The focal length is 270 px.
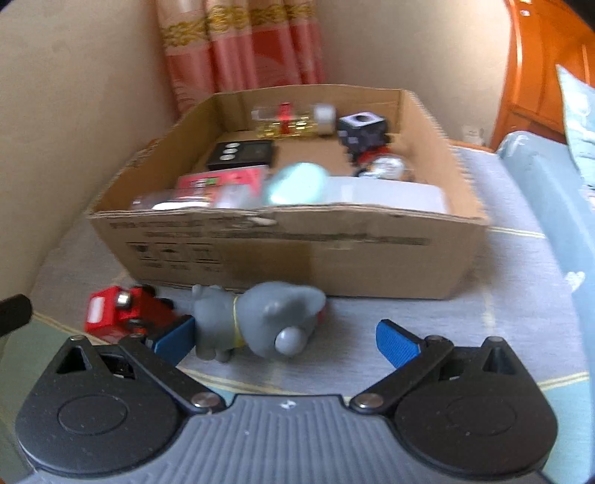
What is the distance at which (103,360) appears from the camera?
7.1 centimetres

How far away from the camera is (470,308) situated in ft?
0.543

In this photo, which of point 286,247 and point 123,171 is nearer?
point 286,247

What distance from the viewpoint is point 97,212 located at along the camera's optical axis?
163 mm

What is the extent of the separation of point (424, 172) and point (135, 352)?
256mm

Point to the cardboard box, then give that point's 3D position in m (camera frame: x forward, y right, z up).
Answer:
[282,253], at (0.153, -0.003, 0.001)

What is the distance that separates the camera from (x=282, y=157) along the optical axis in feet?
0.944

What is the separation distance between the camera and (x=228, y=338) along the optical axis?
0.126 metres

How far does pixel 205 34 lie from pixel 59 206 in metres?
0.353

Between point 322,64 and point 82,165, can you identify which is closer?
point 82,165

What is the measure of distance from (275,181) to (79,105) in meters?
0.318

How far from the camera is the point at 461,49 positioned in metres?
0.622

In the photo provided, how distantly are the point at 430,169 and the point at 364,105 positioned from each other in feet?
0.477

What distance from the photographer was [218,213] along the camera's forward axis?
136 mm

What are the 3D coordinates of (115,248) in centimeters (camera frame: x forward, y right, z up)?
(17.4, -12.5, 0.5)

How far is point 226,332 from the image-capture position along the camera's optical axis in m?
0.125

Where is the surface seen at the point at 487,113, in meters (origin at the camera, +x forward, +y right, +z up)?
(0.767, 0.785, 0.556)

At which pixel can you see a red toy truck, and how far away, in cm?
[119,315], 13.8 cm

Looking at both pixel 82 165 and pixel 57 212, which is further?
pixel 82 165
